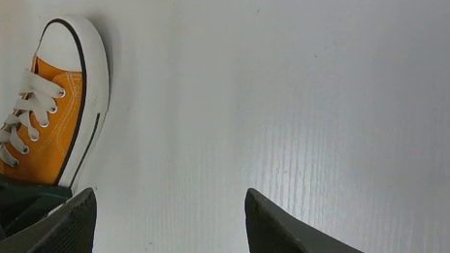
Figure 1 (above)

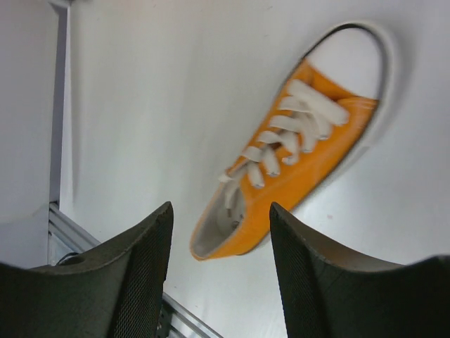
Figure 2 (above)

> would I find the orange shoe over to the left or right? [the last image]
Right
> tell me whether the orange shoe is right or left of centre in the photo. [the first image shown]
Left
